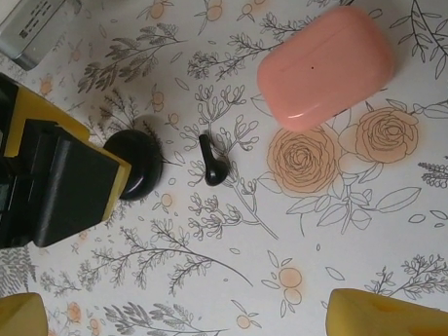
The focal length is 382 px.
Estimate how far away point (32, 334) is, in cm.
8.7
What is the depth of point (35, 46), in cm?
17.1
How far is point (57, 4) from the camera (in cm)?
16.8
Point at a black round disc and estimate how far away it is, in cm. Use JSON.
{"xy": [135, 164], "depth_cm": 24.7}
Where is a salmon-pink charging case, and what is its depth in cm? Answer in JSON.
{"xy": [326, 67], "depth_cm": 17.3}
